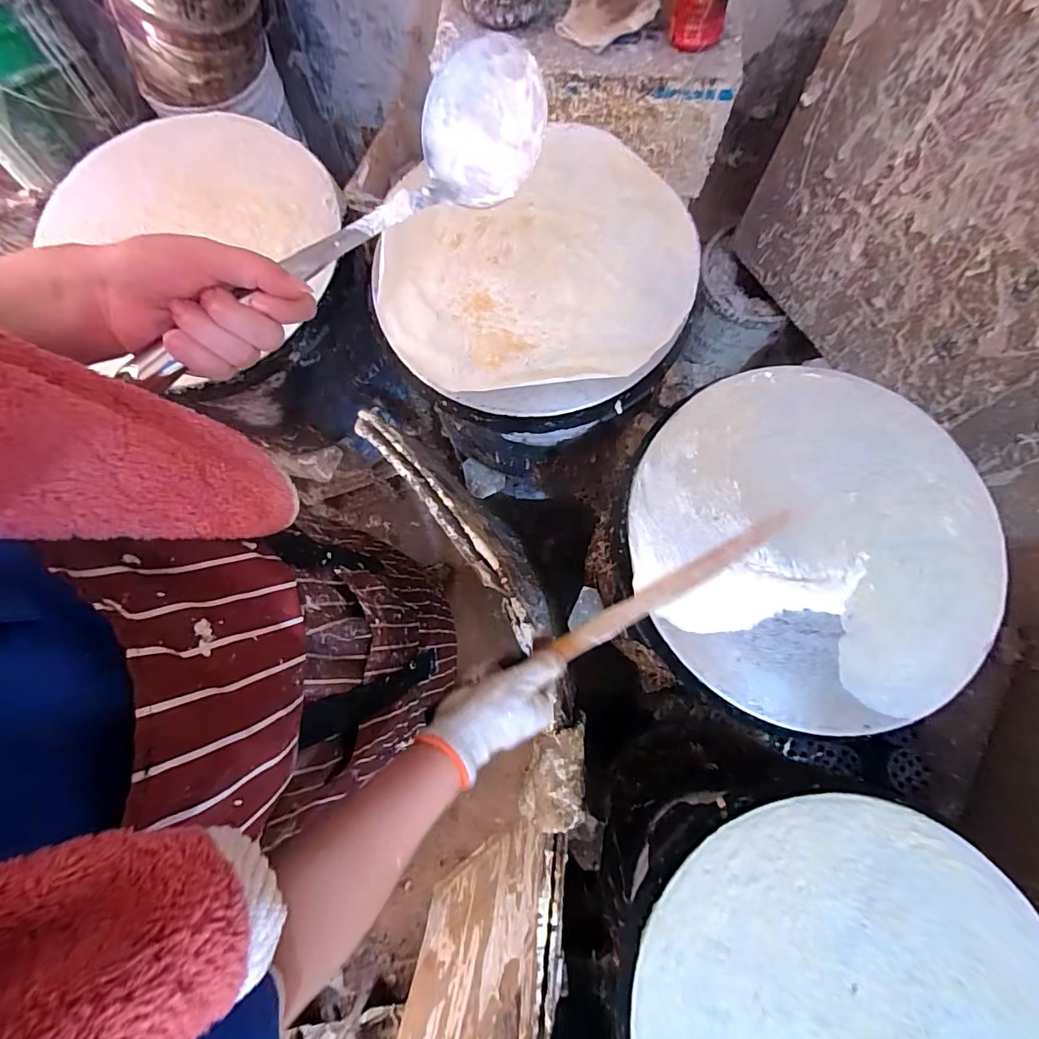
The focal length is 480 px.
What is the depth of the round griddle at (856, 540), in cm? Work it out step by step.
Opposite edges: (629, 552), (1007, 552)
Physical size ≈ 38.8 cm
Size in the image = 1007 - 629 = 378 px
Distance from the camera = focal length × physical size / size in the image = 480 × 38.8 / 378 = 49.3 cm
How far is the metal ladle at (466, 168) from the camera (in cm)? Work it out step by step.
Opposite edges: (144, 388), (516, 38)
Physical size ≈ 33.0 cm
Size in the image = √((516 - 144)² + (388 - 38)²) = 511 px
Distance from the camera = focal length × physical size / size in the image = 480 × 33.0 / 511 = 31.0 cm
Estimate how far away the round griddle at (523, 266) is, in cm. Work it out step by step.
Opposite edges: (410, 373), (679, 198)
Physical size ≈ 38.4 cm
Size in the image = √((679 - 410)² + (373 - 198)²) = 321 px
Distance from the camera = focal length × physical size / size in the image = 480 × 38.4 / 321 = 57.4 cm
